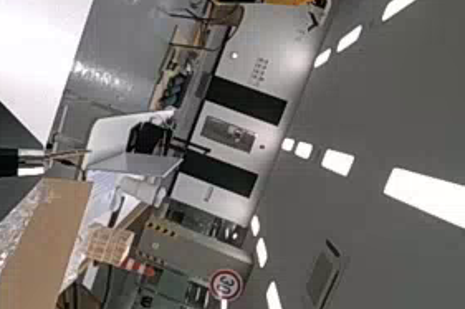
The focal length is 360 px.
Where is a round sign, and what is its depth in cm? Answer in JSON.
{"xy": [227, 281], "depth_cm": 496.3}
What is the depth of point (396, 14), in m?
5.193
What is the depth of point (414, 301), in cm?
253.5
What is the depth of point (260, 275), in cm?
718.9
